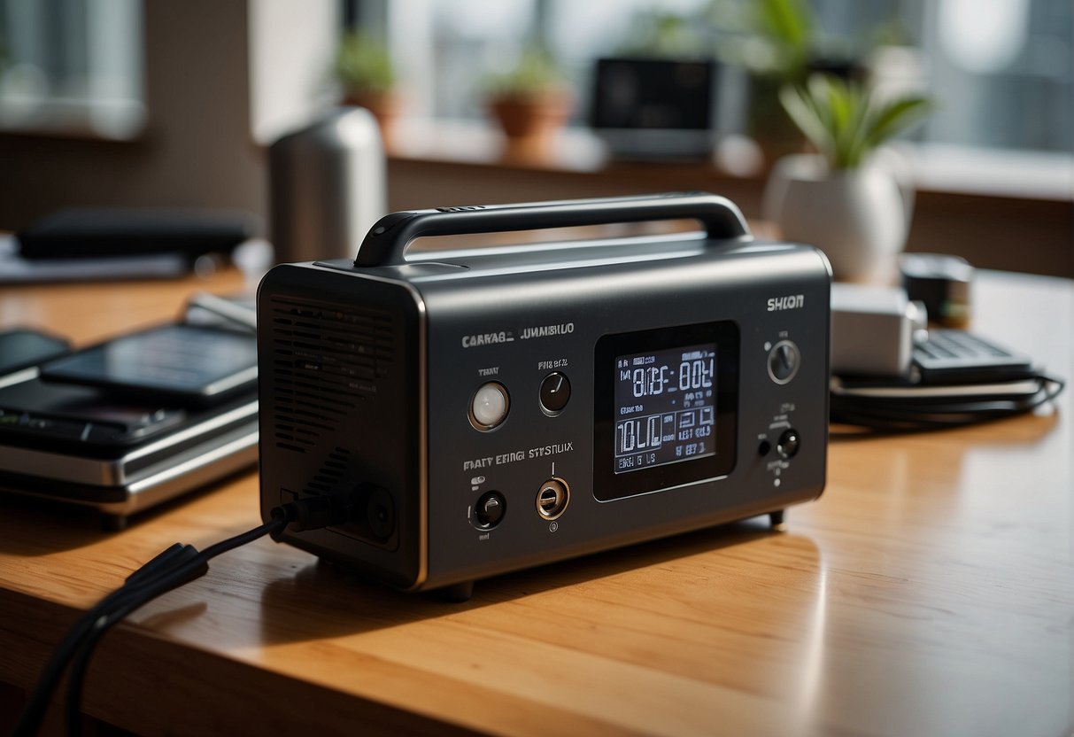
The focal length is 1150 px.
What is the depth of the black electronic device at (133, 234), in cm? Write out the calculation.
Opposite edges: (16, 234), (253, 231)
Actual size ≈ 33.8 cm
Apparent size = √((253 - 16)² + (234 - 231)²) = 237 px
Depth = focal length · actual size / apparent size = 1150 · 33.8 / 237 = 164.0 cm
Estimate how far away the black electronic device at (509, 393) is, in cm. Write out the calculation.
Opposite edges: (260, 411), (829, 375)
Actual size ≈ 30.0 cm
Apparent size = √((829 - 260)² + (411 - 375)²) = 570 px
Depth = focal length · actual size / apparent size = 1150 · 30.0 / 570 = 60.5 cm
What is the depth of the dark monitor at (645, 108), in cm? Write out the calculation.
Opposite edges: (589, 108), (714, 108)
Actual size ≈ 29.5 cm
Apparent size = 714 - 589 = 125 px
Depth = focal length · actual size / apparent size = 1150 · 29.5 / 125 = 271.4 cm
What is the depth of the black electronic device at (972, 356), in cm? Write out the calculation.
Opposite edges: (911, 361), (1031, 361)
Actual size ≈ 10.4 cm
Apparent size = 1031 - 911 = 120 px
Depth = focal length · actual size / apparent size = 1150 · 10.4 / 120 = 99.7 cm
